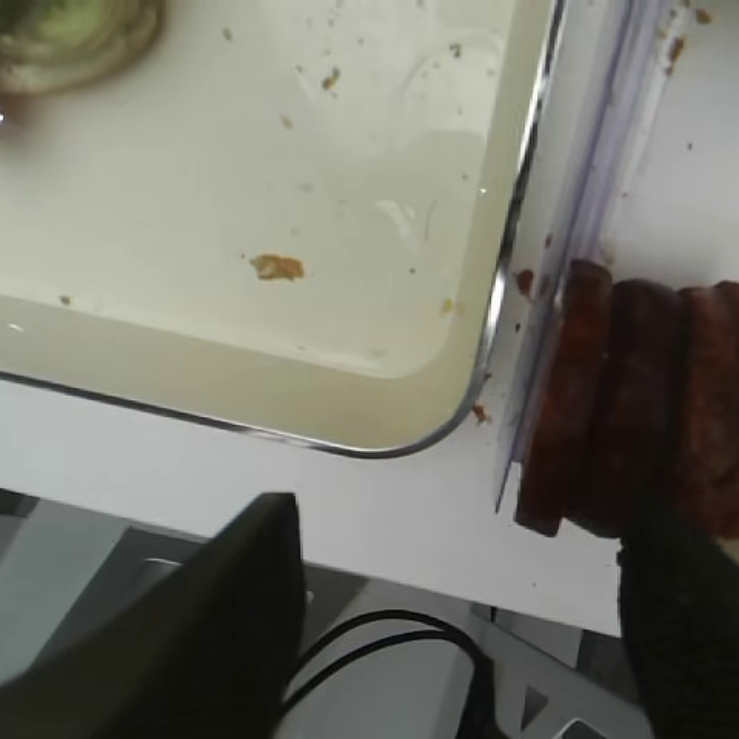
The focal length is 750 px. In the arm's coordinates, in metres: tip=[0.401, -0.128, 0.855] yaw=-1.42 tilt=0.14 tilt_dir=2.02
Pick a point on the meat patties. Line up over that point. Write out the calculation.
Meat patties: pixel (659, 407)
Going straight down, the gripper lands at: (505, 337)
Error right in the picture: about 0.033 m
Error up in the picture: about 0.012 m (measured parallel to the ground, though from here the point appears below the landing spot)
Picture right, in the arm's axes = (cos(yaw), sin(yaw)) = (cos(-1.42), sin(-1.42)) = (0.150, -0.989)
Picture up, in the arm's axes = (-sin(yaw), cos(yaw)) = (0.989, 0.150)
Move = error right * picture right + error up * picture up = 0.033 * (0.150, -0.989) + 0.012 * (0.989, 0.150) = (0.017, -0.031) m
Target = tip + move = (0.401, -0.128) + (0.017, -0.031) = (0.418, -0.159) m
Distance to move = sqrt(0.017^2 + (-0.031)^2) = 0.035 m
Already lined up (within 0.02 m)? 0.035 >= 0.02, so no
